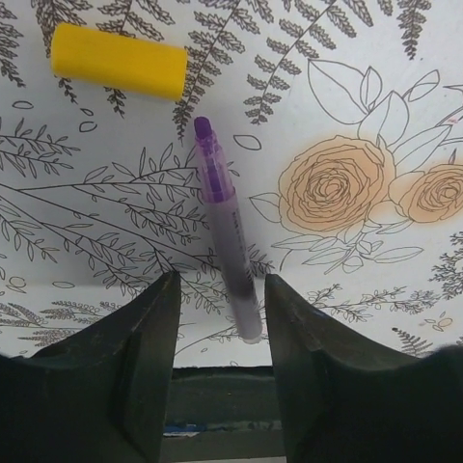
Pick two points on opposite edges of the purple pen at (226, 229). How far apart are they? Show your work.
True size ~ 1.1 cm
Edge pixels: (211, 233), (241, 227)
Size in pixels = sqrt((241 - 211)**2 + (233 - 227)**2) = 31 px
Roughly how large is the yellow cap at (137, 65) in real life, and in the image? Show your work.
True size ~ 3.0 cm
Edge pixels: (51, 47), (184, 75)
Size in pixels = sqrt((184 - 51)**2 + (75 - 47)**2) = 136 px
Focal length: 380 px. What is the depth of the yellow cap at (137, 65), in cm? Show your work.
Distance from the camera = focal length * true size / size in pixels = 380 * 3.0 / 136 = 8.4 cm
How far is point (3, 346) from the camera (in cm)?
16.8
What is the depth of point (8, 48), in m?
0.091
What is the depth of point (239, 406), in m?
0.235
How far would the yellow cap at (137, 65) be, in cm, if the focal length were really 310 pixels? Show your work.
Distance from the camera = focal length * true size / size in pixels = 310 * 3.0 / 136 = 6.8 cm
